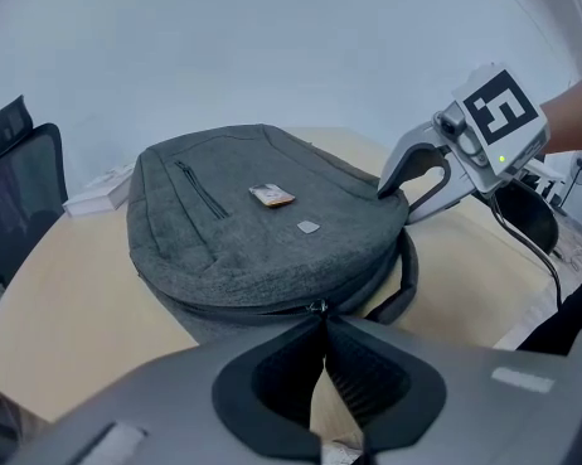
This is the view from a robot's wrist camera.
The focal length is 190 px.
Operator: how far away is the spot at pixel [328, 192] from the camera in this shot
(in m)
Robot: 0.262 m.
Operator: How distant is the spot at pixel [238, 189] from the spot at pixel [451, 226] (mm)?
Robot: 332 mm.
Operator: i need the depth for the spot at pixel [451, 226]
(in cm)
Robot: 24.0 cm.
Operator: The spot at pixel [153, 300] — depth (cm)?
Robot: 17.5 cm.
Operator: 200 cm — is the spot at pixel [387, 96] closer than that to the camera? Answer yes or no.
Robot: Yes.
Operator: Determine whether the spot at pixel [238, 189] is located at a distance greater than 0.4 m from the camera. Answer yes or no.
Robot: No.
